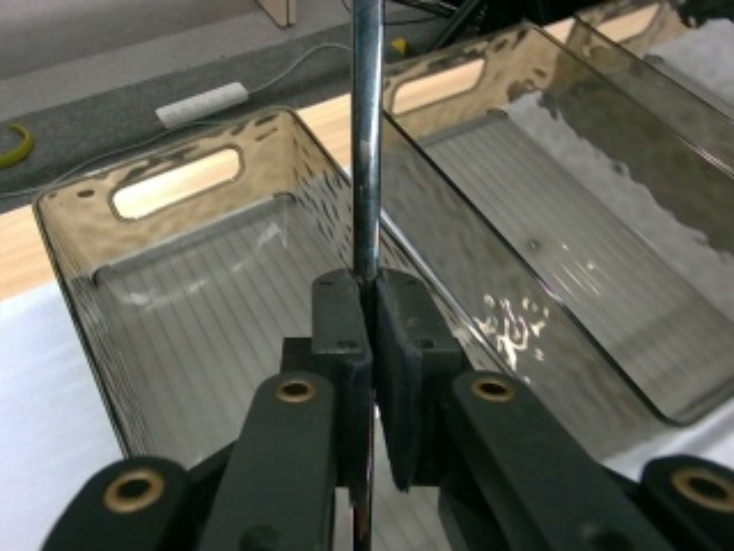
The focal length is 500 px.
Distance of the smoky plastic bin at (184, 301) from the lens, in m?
0.304 meters.
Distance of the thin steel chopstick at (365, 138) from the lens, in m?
0.097 meters.
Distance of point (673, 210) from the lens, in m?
0.338 meters.
